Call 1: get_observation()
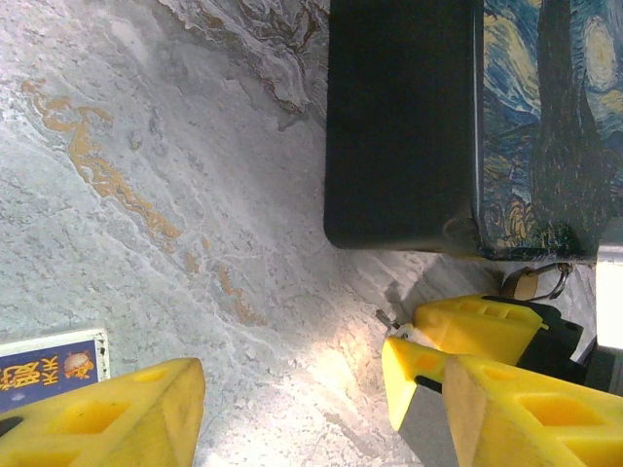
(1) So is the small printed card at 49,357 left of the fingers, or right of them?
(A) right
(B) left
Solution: B
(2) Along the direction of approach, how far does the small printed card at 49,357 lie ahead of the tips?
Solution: 0.017 m
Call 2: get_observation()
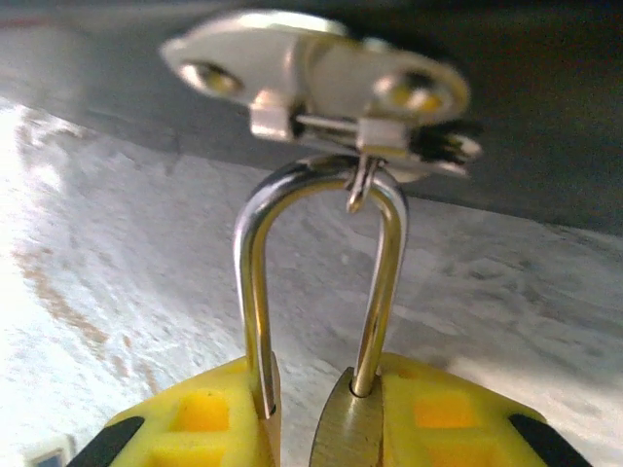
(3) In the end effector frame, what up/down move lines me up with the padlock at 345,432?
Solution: down 0.004 m
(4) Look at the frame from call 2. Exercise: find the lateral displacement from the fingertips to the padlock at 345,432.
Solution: right 0.005 m
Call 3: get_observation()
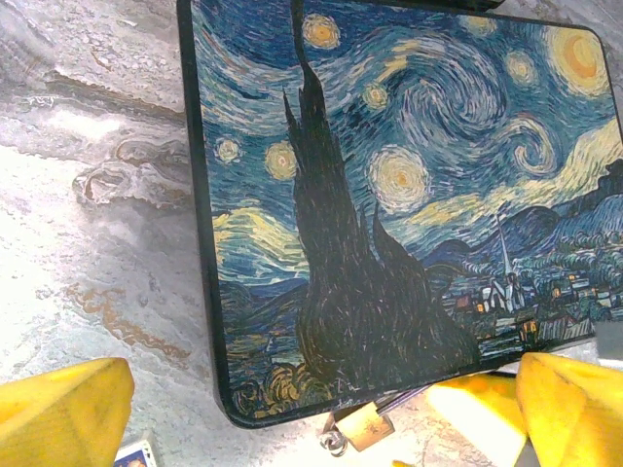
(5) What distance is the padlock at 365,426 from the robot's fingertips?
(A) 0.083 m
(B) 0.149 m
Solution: B
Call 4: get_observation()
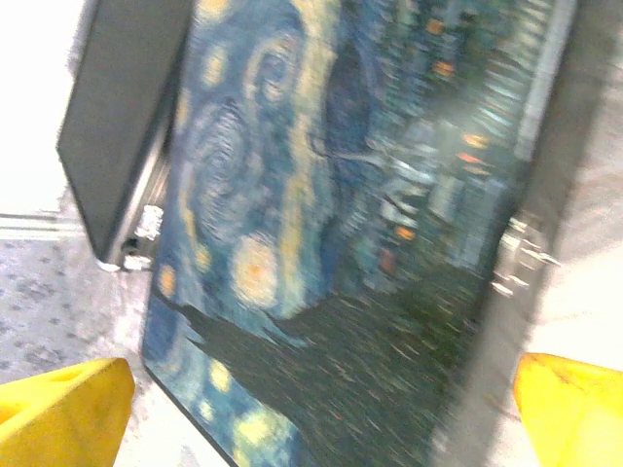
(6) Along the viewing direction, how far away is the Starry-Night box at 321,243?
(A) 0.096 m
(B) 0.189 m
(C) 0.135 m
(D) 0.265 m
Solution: C
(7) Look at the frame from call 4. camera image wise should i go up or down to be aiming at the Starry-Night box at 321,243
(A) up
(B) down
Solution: A
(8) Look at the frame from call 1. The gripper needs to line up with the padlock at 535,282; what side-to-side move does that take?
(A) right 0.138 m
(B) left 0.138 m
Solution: A
